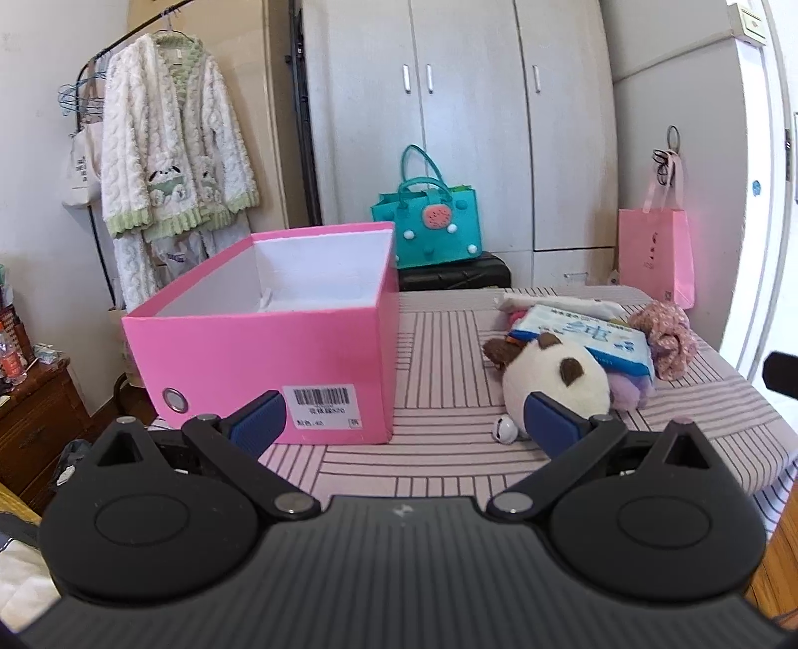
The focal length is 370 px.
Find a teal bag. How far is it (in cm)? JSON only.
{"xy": [436, 219], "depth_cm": 95.7}
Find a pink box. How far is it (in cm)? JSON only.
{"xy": [319, 318], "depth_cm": 21.0}
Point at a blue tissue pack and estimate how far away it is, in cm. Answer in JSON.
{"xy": [619, 348], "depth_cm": 25.4}
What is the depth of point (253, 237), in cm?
46.7
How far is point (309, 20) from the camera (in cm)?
88.3
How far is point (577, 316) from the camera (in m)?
0.314
